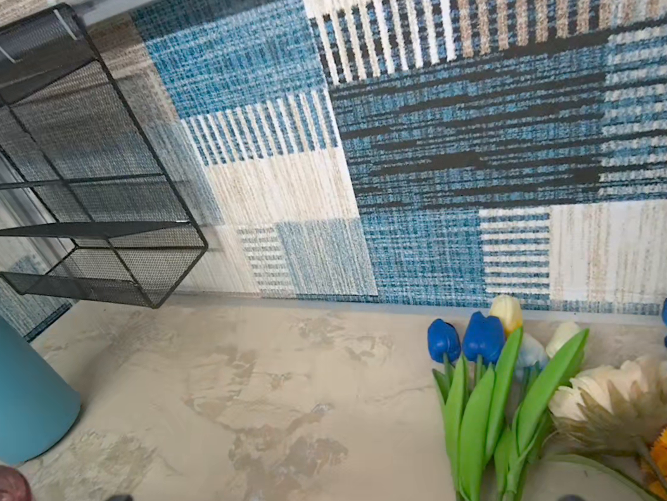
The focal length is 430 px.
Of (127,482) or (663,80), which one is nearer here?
(663,80)

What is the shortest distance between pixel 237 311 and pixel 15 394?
0.271 metres

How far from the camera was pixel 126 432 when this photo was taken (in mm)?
495

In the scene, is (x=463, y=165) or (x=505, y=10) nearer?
(x=505, y=10)

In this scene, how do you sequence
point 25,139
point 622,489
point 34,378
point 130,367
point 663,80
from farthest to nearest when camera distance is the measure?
point 25,139 → point 130,367 → point 34,378 → point 663,80 → point 622,489

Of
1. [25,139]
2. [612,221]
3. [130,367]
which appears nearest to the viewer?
[612,221]

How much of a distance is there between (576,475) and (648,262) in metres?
0.221

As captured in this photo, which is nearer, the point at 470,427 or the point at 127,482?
the point at 470,427

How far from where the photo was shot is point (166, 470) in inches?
17.00

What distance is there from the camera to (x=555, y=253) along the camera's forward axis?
0.450m

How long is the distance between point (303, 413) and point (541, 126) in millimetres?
350

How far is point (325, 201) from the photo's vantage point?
0.540 meters

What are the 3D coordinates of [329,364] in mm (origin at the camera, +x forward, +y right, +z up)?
(485, -5, -124)

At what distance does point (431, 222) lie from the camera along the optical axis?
49.3cm

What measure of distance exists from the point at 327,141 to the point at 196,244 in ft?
0.865

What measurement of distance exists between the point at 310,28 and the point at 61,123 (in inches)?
16.78

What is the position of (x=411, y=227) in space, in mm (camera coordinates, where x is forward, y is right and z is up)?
(506, 93, 24)

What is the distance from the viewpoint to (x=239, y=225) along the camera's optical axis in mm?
620

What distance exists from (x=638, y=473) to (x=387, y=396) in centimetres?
21.2

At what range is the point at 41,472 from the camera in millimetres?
482

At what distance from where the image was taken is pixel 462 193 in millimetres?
460

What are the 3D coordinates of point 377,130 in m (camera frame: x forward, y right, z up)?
(0.462, 0.048, 0.118)

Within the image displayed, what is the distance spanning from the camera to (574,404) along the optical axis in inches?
11.77
